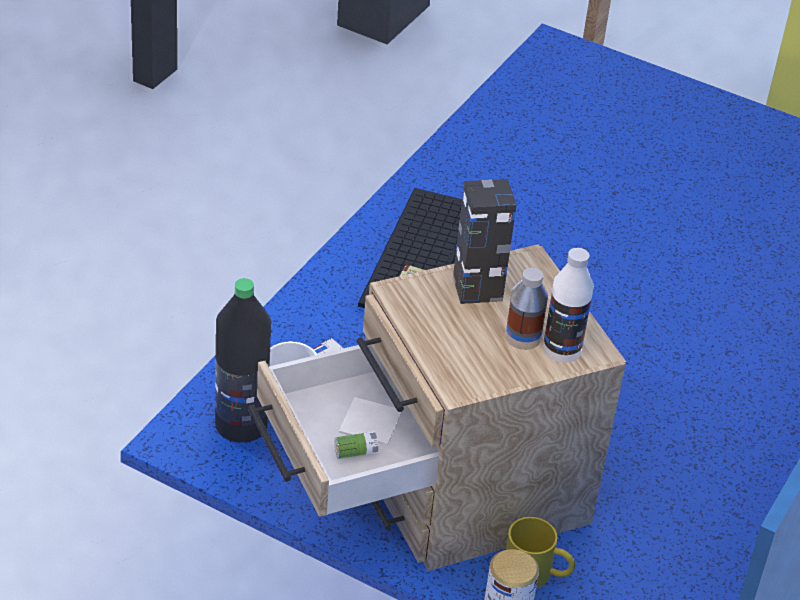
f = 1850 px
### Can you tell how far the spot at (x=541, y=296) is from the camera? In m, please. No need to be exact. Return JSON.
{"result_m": 2.7}

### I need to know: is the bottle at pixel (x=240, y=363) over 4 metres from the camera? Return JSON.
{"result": false}

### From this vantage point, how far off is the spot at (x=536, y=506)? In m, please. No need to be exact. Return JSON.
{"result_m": 2.9}

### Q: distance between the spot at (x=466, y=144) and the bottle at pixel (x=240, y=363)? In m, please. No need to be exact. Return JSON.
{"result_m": 1.0}

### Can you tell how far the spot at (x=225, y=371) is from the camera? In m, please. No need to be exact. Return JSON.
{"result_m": 3.0}

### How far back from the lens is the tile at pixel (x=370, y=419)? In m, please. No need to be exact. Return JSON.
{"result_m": 2.9}

